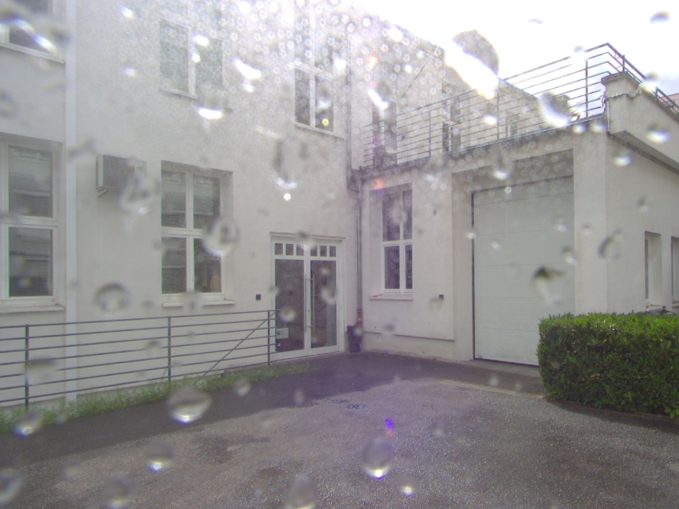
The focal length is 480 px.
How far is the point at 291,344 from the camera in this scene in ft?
41.7

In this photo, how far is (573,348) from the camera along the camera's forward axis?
5716 mm

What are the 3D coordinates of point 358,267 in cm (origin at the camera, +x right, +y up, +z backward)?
(47, -29, -1135)

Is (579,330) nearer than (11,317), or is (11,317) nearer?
(579,330)

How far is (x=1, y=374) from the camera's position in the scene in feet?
23.3

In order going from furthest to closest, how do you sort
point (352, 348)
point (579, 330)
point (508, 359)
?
1. point (352, 348)
2. point (508, 359)
3. point (579, 330)

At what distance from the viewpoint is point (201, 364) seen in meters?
8.95

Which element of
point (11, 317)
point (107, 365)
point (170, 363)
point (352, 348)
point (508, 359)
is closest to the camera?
point (11, 317)

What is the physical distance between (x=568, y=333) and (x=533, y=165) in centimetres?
401

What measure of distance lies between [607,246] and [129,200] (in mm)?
7722

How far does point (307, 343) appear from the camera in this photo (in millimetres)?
10669

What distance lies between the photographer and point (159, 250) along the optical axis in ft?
28.1

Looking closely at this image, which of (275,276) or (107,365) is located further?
(275,276)

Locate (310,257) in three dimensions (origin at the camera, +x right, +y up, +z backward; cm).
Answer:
(-62, -6, -1081)

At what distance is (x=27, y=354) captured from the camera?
5.99 metres

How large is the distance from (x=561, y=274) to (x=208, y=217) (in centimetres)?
788

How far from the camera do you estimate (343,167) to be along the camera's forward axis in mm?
11437

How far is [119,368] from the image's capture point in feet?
26.5

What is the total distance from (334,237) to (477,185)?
11.2ft

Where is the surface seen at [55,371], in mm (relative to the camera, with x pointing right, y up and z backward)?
(-4218, -1683, -7524)

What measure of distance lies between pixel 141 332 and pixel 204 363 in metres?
1.26

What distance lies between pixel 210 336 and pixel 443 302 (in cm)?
451

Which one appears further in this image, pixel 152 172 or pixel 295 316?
pixel 295 316
